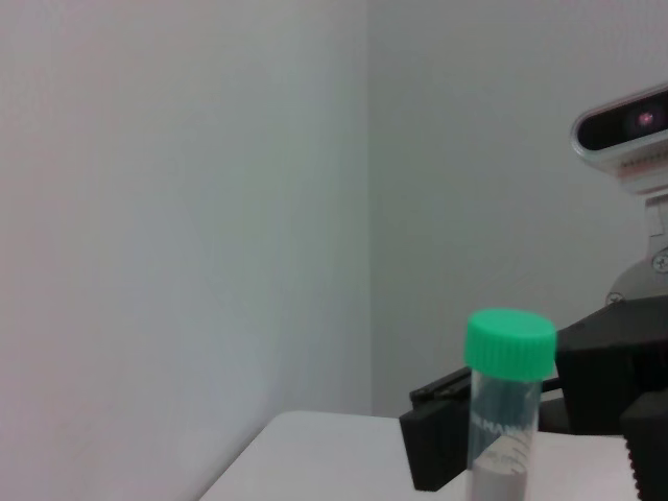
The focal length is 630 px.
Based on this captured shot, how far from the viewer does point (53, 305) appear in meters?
0.428

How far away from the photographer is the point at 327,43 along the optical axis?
86.8 cm

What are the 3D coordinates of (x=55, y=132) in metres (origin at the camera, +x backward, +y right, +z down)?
(-0.424, -0.179, -0.080)

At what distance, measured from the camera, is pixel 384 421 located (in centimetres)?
72.5

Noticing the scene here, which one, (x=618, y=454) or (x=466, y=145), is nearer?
(x=618, y=454)

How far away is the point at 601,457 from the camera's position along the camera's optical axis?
24.28 inches

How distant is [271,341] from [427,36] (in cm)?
55.6

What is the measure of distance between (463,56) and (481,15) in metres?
0.064

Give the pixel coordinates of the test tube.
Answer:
[508,408]

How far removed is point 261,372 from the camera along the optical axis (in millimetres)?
722

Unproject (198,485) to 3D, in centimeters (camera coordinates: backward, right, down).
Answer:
(-60.9, -12.2, 22.1)

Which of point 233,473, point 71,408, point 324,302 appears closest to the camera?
point 71,408

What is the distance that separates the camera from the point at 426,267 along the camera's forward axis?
1.068 metres

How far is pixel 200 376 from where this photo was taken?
603 millimetres

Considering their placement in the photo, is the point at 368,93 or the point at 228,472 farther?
the point at 368,93

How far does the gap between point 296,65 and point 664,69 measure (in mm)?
529

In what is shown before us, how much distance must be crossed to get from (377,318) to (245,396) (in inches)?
18.14

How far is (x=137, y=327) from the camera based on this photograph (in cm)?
51.0
